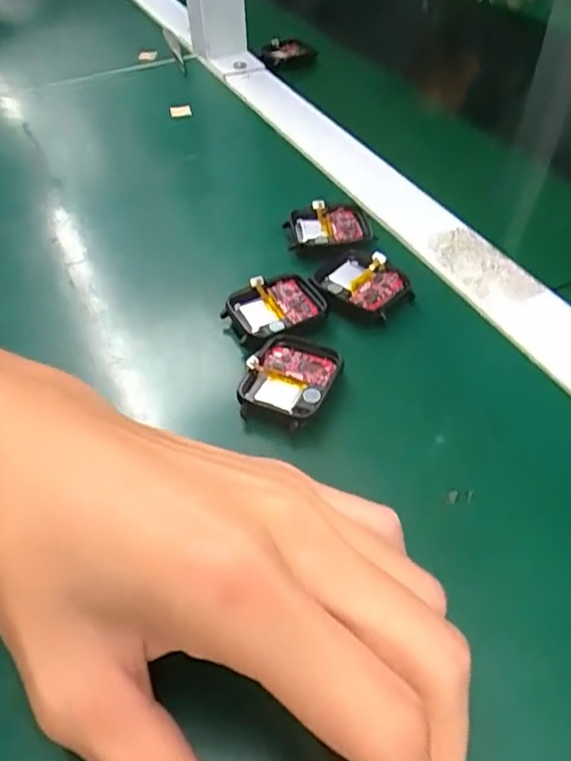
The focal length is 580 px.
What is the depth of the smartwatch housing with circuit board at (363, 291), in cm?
28.9
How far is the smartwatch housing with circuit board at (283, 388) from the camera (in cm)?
24.9
